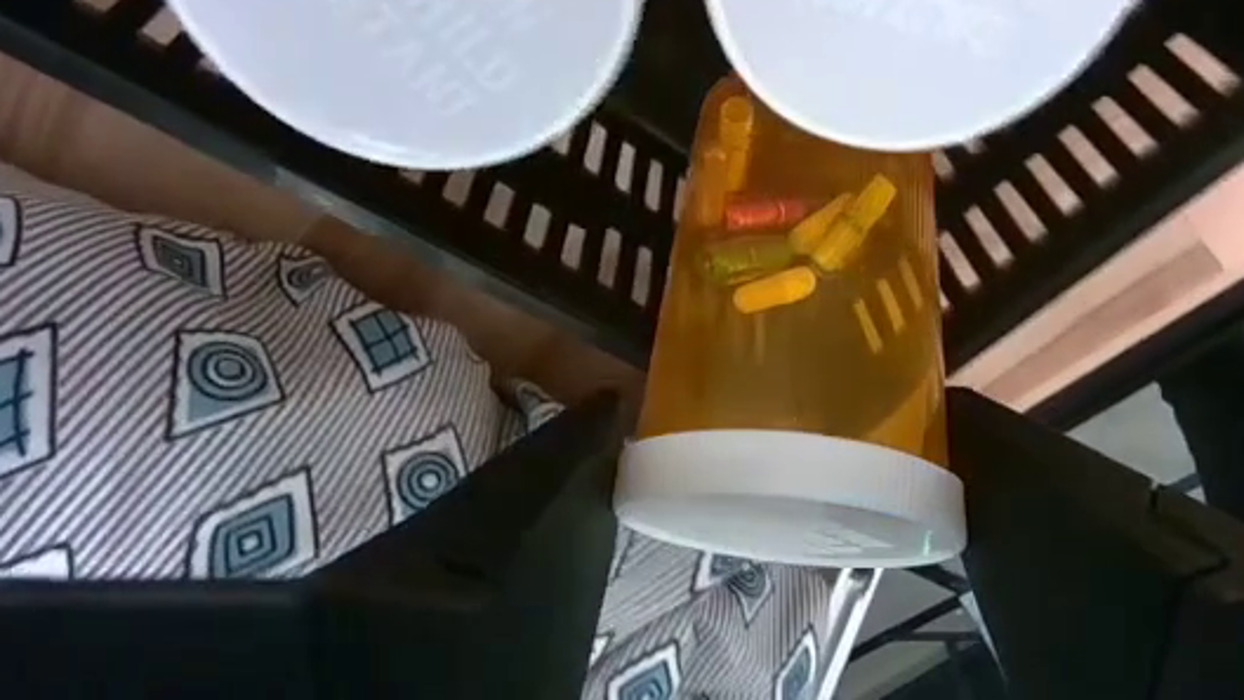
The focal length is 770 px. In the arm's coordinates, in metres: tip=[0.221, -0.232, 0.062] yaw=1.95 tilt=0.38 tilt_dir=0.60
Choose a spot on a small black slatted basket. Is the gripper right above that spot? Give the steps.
Small black slatted basket: pixel (1181, 64)
Going straight down, the gripper lands at: (786, 416)
Offset right in the picture ≈ 0.061 m
Offset up in the picture ≈ 0.037 m
Picture right, in the arm's axes = (cos(yaw), sin(yaw)) = (cos(1.95), sin(1.95)) = (-0.370, 0.929)
Picture up, in the arm's axes = (-sin(yaw), cos(yaw)) = (-0.929, -0.370)
Move = offset right × picture right + offset up × picture up = 0.061 × (-0.370, 0.929) + 0.037 × (-0.929, -0.370) = (-0.057, 0.043) m
New position = tip + move = (0.221, -0.232) + (-0.057, 0.043) = (0.164, -0.189) m
Distance to move = √((-0.057)² + 0.043²) = 0.071 m
Lined up (within 0.02 m)? 0.071 ≥ 0.02, so no
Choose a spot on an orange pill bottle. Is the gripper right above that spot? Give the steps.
Orange pill bottle: pixel (797, 312)
Going straight down, the gripper lands at: (786, 416)
Offset right in the picture ≈ 0.000 m
Offset up in the picture ≈ 0.026 m
Picture right, in the arm's axes = (cos(yaw), sin(yaw)) = (cos(1.95), sin(1.95)) = (-0.370, 0.929)
Picture up, in the arm's axes = (-sin(yaw), cos(yaw)) = (-0.929, -0.370)
Move = offset right × picture right + offset up × picture up = 0.000 × (-0.370, 0.929) + 0.026 × (-0.929, -0.370) = (-0.024, -0.010) m
New position = tip + move = (0.221, -0.232) + (-0.024, -0.010) = (0.197, -0.242) m
Distance to move = √((-0.024)² + (-0.010)²) = 0.026 m
Lined up (within 0.02 m)? 0.026 ≥ 0.02, so no
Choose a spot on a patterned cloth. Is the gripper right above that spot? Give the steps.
Patterned cloth: pixel (168, 418)
Going straight down, the gripper lands at: (786, 416)
Offset right in the picture ≈ -0.090 m
Offset up in the picture ≈ -0.001 m
Picture right, in the arm's axes = (cos(yaw), sin(yaw)) = (cos(1.95), sin(1.95)) = (-0.370, 0.929)
Picture up, in the arm's axes = (-sin(yaw), cos(yaw)) = (-0.929, -0.370)
Move = offset right × picture right + offset up × picture up = -0.090 × (-0.370, 0.929) + (-0.001) × (-0.929, -0.370) = (0.034, -0.083) m
New position = tip + move = (0.221, -0.232) + (0.034, -0.083) = (0.255, -0.315) m
Distance to move = √(0.034² + (-0.083)²) = 0.090 m
Lined up (within 0.02 m)? 0.090 ≥ 0.02, so no
